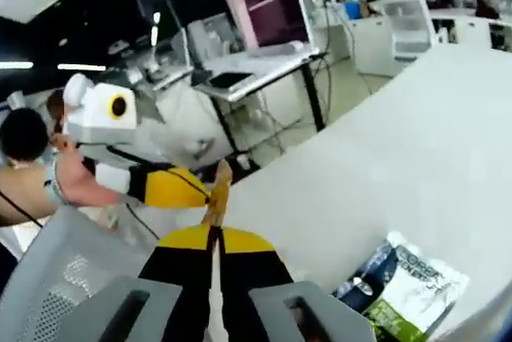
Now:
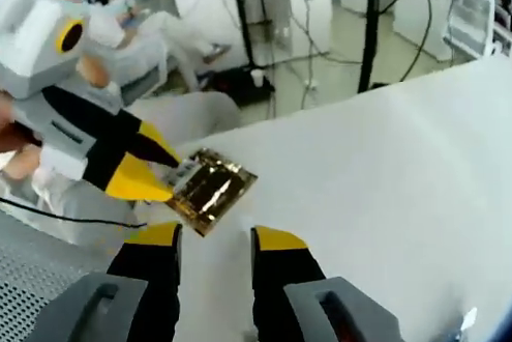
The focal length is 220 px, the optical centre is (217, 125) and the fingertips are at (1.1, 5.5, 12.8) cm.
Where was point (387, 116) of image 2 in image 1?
[322, 153]
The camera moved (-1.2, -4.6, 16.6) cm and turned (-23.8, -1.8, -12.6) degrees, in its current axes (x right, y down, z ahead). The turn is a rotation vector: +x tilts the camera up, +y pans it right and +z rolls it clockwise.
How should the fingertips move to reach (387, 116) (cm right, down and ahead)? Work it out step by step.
Same point in image 1: (322, 153)
Lens distortion: too large to triangulate
Estimated depth ~ 18.1 cm
Right of the camera ~ 17.9 cm
Down from the camera ~ -1.0 cm
From the fingertips = (right, down, depth) - fingertips = (17.9, -1.0, 18.1) - (1.1, 5.5, 12.8) = (16.8, -6.5, 5.3) cm
Would closing now pinch that exact spot? no
